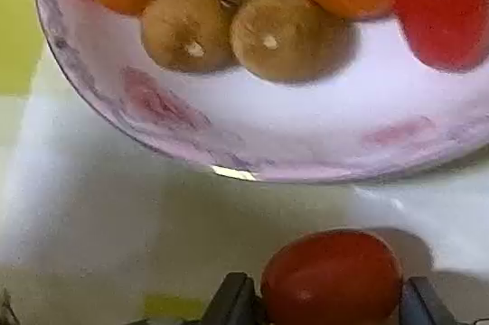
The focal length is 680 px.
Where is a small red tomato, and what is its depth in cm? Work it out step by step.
Location: (330, 289)
Edges: (269, 319), (395, 256)
Span in the image = sqrt((395 - 269)^2 + (319 - 256)^2) = 141 px
Actual span: about 3.0 cm
Distance = focal length * actual span / span in the image = 680 * 3.0 / 141 = 14.5 cm
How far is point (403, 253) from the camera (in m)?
0.177
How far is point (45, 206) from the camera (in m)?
0.197
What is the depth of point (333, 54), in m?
0.192
